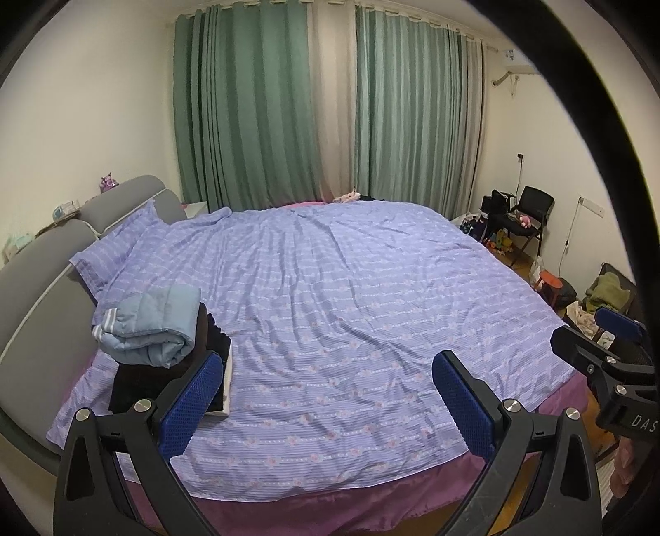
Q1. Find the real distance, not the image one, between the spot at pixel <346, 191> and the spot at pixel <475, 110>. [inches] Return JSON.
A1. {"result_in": 75.3}

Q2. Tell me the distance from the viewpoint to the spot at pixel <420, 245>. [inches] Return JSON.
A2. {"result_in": 46.8}

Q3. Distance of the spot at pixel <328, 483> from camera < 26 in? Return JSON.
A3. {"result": true}

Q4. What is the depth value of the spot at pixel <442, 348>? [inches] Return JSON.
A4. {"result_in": 25.8}

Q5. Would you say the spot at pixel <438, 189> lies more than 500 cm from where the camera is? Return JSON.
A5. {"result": false}

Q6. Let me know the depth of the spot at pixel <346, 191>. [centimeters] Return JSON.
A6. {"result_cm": 249.4}

